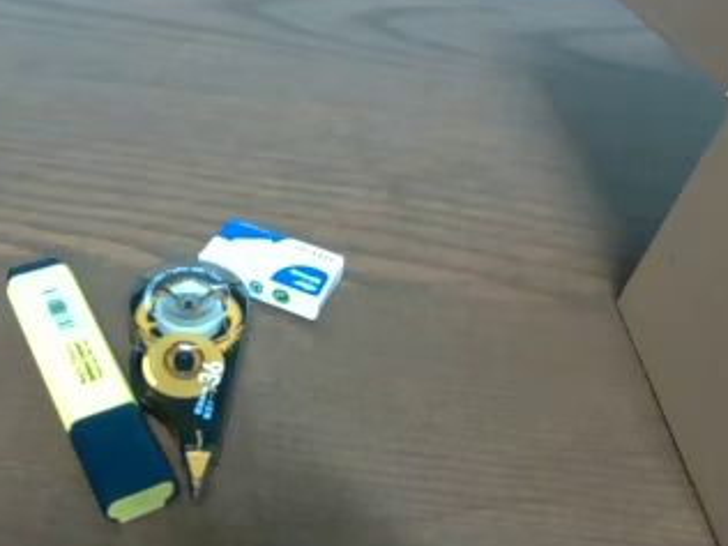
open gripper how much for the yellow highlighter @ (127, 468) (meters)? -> About 0.024 meters across.
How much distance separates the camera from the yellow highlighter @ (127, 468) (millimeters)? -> I'd say 235 millimeters.
